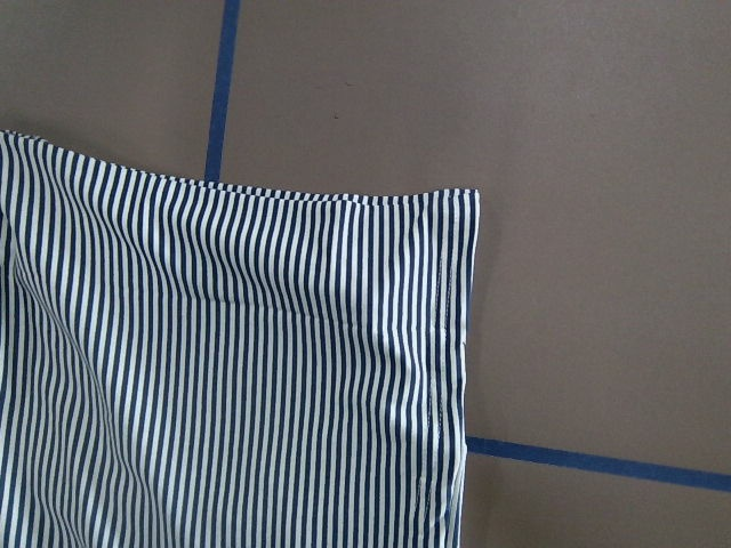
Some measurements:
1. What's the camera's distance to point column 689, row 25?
around 304 millimeters
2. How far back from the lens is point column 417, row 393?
around 308 millimeters
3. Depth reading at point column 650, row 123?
around 306 millimeters
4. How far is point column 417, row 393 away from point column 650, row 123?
around 207 millimeters
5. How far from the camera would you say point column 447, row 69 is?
around 316 millimeters
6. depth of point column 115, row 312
around 332 millimeters
